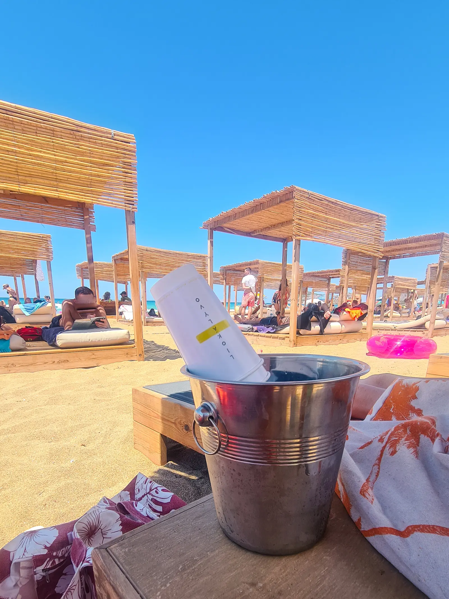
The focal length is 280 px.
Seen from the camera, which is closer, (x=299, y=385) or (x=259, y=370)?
(x=299, y=385)

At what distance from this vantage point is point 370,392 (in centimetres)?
144

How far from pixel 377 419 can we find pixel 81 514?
1431mm

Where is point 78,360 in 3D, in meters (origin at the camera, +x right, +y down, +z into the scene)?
(-2.23, 0.93, 4.35)

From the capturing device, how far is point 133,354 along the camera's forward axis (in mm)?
4773

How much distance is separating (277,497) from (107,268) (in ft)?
54.2

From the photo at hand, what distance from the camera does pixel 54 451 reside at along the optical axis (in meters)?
1.91

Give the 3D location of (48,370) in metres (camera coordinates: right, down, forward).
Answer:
(-2.54, 1.03, 4.12)

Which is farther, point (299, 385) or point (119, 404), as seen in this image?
point (119, 404)

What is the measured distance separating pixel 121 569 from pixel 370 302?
8785 millimetres

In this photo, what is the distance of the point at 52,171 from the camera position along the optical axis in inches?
154

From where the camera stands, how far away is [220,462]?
0.64 meters

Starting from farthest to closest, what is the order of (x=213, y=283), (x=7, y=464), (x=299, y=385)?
1. (x=213, y=283)
2. (x=7, y=464)
3. (x=299, y=385)

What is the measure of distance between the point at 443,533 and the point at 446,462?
0.16m

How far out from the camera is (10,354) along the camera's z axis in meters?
3.99

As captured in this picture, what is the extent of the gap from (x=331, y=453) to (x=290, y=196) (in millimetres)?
5712

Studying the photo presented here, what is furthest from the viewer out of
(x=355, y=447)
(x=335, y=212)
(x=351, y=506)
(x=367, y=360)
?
(x=335, y=212)

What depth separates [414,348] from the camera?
5176 mm

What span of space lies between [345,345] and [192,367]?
268 inches

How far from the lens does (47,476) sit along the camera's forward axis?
167cm

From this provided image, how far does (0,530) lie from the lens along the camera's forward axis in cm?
129

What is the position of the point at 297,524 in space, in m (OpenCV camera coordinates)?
(0.16, 0.48, 0.61)

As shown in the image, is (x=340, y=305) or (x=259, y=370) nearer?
(x=259, y=370)
